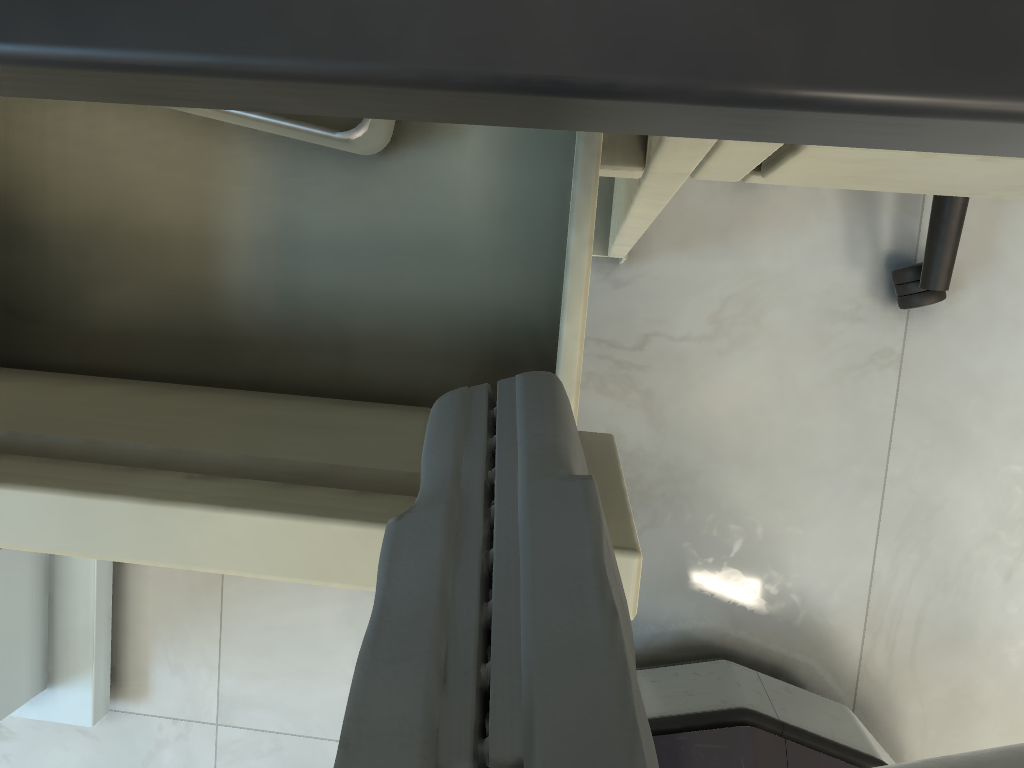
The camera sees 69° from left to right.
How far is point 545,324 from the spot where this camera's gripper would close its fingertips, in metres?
0.133

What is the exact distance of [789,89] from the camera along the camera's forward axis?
0.100 metres

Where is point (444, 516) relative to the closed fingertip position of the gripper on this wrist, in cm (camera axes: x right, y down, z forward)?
(-0.8, 1.7, -5.3)

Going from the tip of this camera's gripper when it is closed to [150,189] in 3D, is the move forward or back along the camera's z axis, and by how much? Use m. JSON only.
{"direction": "forward", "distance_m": 0.140}

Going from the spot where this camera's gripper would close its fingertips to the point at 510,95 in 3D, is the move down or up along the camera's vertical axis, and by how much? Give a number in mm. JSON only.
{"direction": "up", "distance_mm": 40}

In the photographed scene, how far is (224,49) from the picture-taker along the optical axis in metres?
0.106

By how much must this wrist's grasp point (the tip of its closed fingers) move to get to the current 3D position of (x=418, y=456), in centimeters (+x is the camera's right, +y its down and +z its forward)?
(-2.4, 1.9, 5.1)

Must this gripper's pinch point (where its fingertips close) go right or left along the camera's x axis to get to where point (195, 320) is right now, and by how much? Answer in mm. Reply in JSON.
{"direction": "left", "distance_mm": 122}

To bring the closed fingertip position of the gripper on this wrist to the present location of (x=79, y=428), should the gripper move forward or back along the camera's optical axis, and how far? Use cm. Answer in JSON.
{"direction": "forward", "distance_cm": 5.2}

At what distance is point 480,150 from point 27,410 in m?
0.169

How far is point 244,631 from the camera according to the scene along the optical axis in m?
0.971

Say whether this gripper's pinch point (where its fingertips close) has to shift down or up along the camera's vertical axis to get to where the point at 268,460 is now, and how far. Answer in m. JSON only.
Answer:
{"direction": "down", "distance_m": 0.019}

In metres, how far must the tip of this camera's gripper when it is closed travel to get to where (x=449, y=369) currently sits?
0.138

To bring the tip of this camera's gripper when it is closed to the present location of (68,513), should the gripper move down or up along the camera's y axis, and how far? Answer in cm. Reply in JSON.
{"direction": "down", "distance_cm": 2.9}

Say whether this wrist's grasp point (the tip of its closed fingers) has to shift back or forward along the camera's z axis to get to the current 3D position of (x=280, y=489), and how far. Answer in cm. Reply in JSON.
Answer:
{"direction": "forward", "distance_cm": 3.1}

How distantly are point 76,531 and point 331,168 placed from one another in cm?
16.3

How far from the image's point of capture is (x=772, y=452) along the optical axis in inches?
34.75

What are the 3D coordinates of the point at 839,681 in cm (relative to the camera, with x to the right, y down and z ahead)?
(39.6, 36.0, 90.3)

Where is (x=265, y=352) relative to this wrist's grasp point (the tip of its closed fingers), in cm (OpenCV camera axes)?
(-9.5, -1.2, 14.2)

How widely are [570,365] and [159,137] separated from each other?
0.205m
